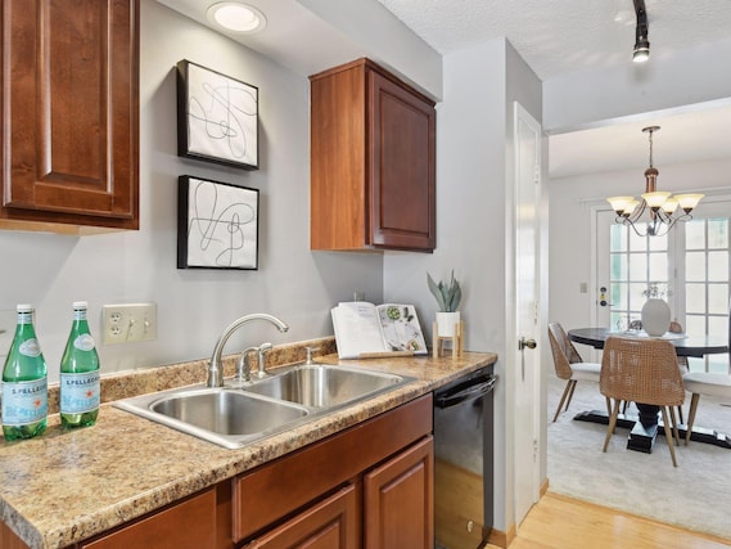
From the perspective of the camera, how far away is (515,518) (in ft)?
7.45

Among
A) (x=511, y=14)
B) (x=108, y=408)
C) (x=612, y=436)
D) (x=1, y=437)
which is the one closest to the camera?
(x=1, y=437)

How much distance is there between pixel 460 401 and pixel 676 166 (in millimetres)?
4471

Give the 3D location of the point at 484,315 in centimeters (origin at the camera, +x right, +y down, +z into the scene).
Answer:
(56, 19, 222)

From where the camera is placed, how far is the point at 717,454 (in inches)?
128

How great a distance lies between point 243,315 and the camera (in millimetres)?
1775

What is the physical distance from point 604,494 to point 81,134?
2989 millimetres

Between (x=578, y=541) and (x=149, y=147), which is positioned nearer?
(x=149, y=147)

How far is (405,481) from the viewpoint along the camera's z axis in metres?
1.53

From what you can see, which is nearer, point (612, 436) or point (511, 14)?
point (511, 14)

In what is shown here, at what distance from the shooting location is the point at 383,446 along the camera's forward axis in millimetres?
1421

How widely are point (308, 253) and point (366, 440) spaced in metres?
0.97

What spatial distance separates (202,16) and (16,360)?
3.95 ft

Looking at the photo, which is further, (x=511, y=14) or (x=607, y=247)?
(x=607, y=247)

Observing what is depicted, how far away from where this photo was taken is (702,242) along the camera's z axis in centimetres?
480

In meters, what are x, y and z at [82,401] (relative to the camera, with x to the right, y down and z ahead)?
(-0.67, 0.30, 1.09)

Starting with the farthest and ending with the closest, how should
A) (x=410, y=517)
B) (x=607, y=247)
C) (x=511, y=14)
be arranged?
(x=607, y=247), (x=511, y=14), (x=410, y=517)

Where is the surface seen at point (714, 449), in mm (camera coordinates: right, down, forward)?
(2448, 1225, 3338)

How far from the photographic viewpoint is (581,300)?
214 inches

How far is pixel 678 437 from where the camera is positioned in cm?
352

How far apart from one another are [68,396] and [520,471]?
2059 mm

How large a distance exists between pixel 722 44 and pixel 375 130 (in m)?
1.70

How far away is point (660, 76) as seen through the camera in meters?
2.35
